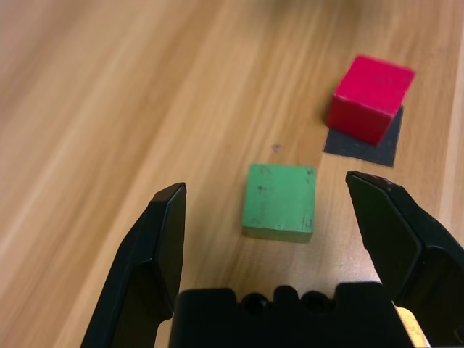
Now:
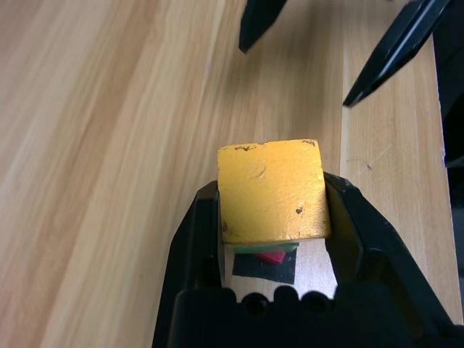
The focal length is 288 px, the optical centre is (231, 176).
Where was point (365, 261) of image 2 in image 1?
on the gripper
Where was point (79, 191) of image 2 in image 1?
[175, 79]
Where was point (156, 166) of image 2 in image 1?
[249, 62]
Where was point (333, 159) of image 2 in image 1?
[445, 59]
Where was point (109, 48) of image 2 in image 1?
out of view
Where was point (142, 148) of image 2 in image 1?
[237, 47]
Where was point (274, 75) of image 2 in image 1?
out of view
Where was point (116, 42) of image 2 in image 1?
out of view
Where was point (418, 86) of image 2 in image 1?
out of view
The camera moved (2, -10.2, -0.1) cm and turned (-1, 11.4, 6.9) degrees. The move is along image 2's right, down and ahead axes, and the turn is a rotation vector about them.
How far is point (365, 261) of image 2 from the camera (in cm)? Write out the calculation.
In image 1: it moves with the camera, so can't triangulate
Estimated depth ≈ 8.3 cm
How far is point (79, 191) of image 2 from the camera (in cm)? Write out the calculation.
In image 1: (175, 79)
Lens distortion: small
With the camera's turn undone = (175, 79) rotated by (1, -11.4, -6.9) degrees = (99, 78)
Disparity in y = 78 - 191 = -113 px
Pixels from centre = 78 - 176 = -98 px
Depth = (focal length · move down - pixels from centre · move ahead) / disparity = (288 · (-10.2) - (-98) · (-0.1)) / (-113) = (-2937.6 - 9.8) / (-113) = -2947.4 / (-113) = 26.1 cm
